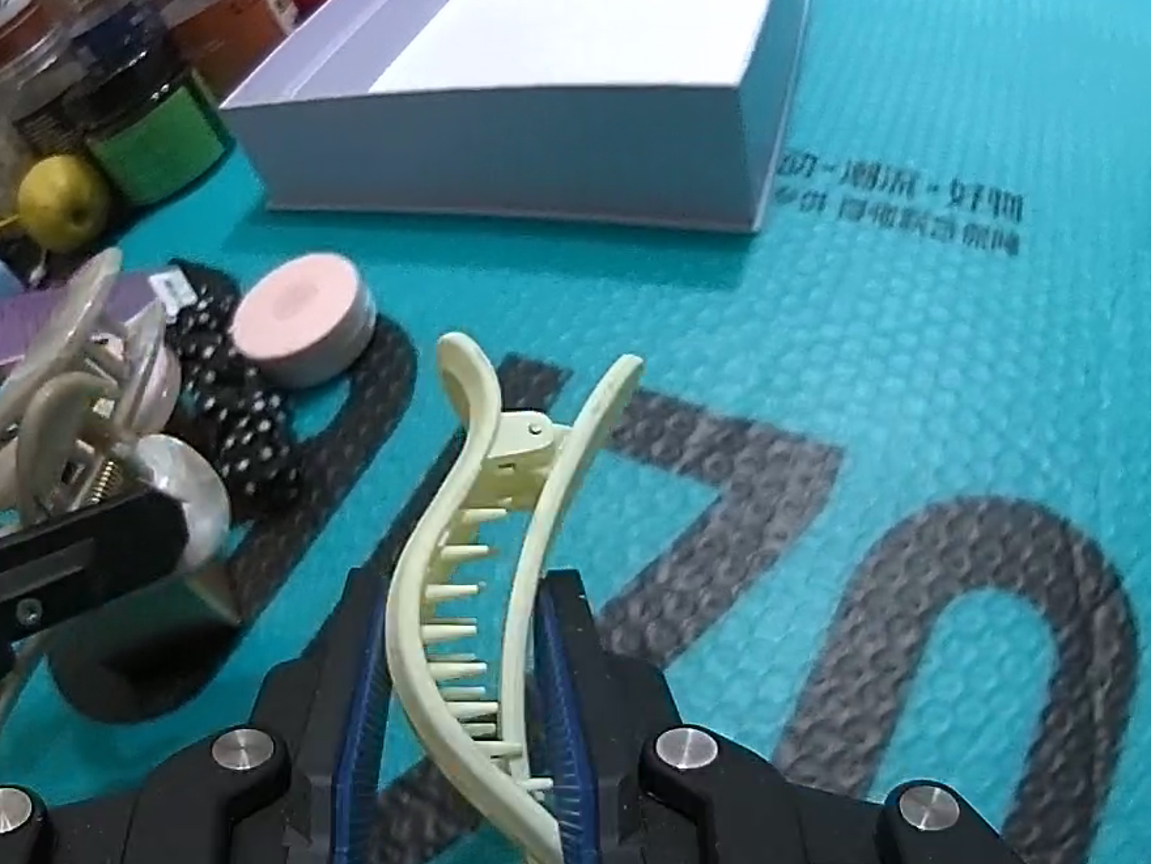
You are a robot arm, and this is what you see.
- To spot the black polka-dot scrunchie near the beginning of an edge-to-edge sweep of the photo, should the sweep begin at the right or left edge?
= left
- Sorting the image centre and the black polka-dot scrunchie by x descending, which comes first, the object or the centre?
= the centre
